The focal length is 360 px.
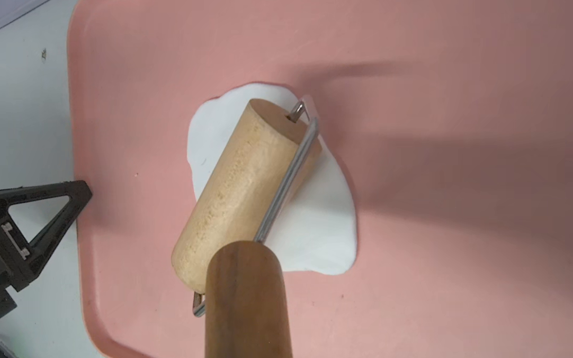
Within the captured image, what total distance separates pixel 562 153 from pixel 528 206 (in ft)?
0.07

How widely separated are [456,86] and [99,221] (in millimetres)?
266

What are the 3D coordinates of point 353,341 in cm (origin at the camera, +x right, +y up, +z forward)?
(3.3, -7.8, 18.6)

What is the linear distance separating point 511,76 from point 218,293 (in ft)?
0.45

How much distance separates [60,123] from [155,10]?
148 millimetres

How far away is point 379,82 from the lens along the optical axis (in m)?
0.18

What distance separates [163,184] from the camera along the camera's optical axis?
243mm

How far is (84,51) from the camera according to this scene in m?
0.28

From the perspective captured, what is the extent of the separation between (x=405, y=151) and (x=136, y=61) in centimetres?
19.3

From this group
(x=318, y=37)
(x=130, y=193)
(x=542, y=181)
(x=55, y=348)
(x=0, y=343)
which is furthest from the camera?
(x=0, y=343)

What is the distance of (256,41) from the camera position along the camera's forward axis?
0.20 m

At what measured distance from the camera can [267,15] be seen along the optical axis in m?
0.20

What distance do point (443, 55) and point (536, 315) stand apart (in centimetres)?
10.4

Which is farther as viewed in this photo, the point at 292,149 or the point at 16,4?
the point at 16,4

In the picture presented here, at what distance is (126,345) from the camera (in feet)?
0.89

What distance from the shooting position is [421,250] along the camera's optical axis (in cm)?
17.1

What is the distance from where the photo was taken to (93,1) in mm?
266

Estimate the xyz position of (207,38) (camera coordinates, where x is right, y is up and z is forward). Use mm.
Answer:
(-51, 80, 221)

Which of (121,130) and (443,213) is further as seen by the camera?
(121,130)

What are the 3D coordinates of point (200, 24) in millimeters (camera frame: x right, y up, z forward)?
(-56, 90, 224)

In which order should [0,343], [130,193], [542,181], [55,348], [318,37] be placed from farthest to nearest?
[0,343] > [55,348] > [130,193] > [318,37] > [542,181]

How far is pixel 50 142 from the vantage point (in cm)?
31.4

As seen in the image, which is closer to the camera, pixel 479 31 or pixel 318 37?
pixel 479 31
